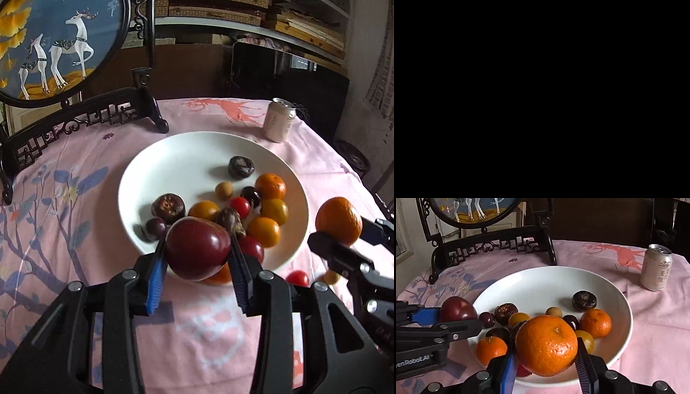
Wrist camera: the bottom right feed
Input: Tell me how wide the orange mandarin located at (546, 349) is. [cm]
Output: 3.9
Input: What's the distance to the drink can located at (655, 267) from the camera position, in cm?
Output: 29.4
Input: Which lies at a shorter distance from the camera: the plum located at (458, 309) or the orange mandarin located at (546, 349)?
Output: orange mandarin
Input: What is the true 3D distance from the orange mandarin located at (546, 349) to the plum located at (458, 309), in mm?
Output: 103
